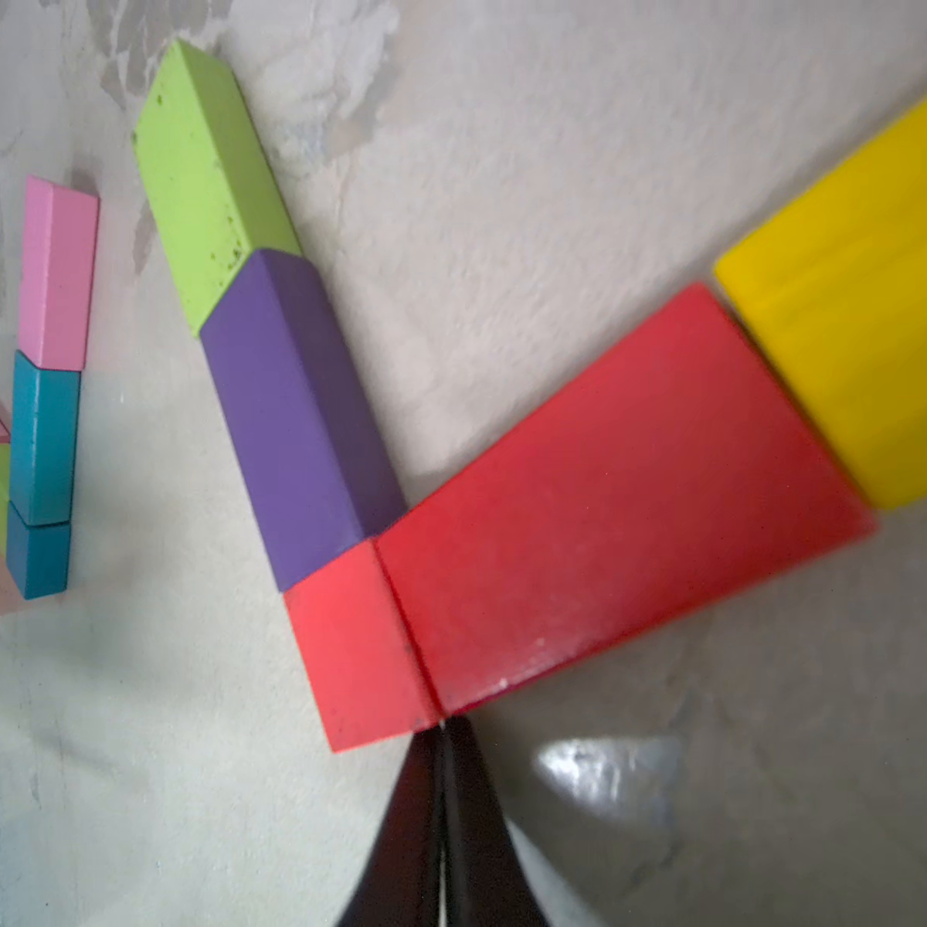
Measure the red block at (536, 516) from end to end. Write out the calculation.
Real size ≈ 6.1 cm
Edge pixels: (390, 580), (792, 405)
Size in pixels = √((792 - 390)² + (580 - 405)²) = 438 px
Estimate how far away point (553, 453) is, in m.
0.07
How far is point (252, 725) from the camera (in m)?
0.14
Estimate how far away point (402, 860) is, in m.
0.06
